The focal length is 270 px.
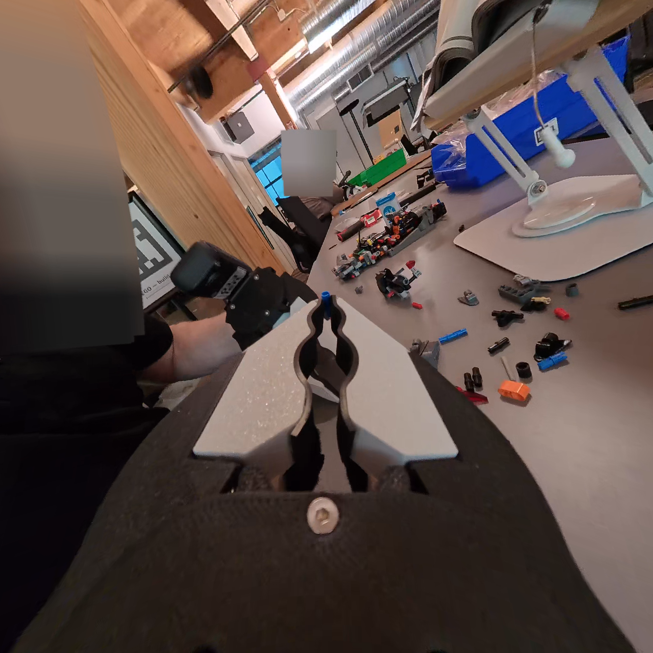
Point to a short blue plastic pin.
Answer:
[325, 303]

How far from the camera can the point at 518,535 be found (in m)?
0.05

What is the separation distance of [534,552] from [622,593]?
0.10m

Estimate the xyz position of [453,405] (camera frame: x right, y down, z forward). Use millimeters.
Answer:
(35, 22, 76)

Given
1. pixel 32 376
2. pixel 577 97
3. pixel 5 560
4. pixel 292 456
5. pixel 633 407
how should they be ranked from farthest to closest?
1. pixel 577 97
2. pixel 32 376
3. pixel 5 560
4. pixel 633 407
5. pixel 292 456

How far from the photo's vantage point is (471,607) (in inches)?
1.56

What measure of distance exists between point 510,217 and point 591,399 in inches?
12.30

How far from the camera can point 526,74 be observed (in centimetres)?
20.3

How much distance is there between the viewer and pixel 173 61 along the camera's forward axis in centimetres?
385.9

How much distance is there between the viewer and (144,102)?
66.4 centimetres

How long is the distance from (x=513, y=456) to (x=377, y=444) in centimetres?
3.1

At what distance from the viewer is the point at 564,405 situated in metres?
0.15

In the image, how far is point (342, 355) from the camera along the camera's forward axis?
104mm

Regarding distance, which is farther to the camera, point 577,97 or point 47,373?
point 577,97

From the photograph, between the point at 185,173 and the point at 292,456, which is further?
the point at 185,173

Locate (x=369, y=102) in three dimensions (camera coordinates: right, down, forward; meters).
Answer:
(0.265, -1.368, 1.676)

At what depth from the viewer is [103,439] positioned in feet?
0.83

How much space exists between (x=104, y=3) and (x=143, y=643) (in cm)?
118.0
